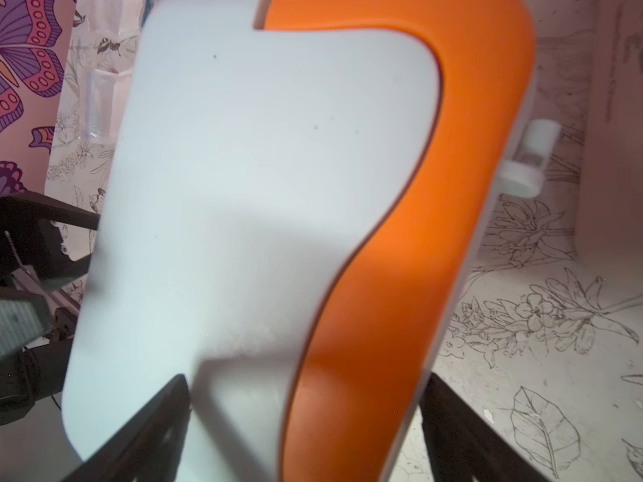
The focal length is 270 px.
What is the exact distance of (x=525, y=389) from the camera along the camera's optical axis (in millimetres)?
189

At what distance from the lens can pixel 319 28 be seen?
3.07 inches

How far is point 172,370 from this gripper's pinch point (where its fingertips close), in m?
0.052

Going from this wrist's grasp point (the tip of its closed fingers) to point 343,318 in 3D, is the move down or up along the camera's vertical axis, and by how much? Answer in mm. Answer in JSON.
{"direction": "up", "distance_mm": 29}

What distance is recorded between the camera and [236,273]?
0.088m

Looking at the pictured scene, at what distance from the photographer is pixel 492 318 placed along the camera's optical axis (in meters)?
0.196

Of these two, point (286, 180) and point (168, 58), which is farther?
point (168, 58)

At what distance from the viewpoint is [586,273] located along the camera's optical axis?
0.178 m

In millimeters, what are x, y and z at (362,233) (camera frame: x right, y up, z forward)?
(10, 2, 73)

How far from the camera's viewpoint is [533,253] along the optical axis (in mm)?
188

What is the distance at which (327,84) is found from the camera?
0.076 m

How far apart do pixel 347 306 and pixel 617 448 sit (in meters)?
0.213

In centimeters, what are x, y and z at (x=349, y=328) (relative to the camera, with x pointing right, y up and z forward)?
(0.7, -2.2, 7.6)

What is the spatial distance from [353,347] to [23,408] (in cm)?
44.6

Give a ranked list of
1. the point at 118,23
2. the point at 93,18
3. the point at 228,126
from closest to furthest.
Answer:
the point at 228,126, the point at 118,23, the point at 93,18

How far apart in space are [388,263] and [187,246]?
0.072 metres

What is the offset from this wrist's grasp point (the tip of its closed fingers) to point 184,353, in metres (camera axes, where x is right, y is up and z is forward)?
(-0.046, 0.009, 0.004)

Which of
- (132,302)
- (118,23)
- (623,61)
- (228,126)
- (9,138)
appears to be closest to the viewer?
(228,126)

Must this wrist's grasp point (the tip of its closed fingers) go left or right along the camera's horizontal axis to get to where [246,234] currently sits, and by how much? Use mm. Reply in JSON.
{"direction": "left", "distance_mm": 18}

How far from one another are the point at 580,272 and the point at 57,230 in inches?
13.59

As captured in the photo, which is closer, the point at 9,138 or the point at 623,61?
the point at 623,61

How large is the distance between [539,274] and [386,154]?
175mm

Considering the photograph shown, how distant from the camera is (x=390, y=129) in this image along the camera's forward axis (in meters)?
0.070

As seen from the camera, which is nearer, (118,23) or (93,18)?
(118,23)

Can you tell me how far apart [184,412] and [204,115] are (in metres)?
0.097

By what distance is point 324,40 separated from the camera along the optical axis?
77 mm

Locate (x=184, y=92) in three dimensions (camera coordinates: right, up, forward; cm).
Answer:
(-5.3, 5.3, 10.0)
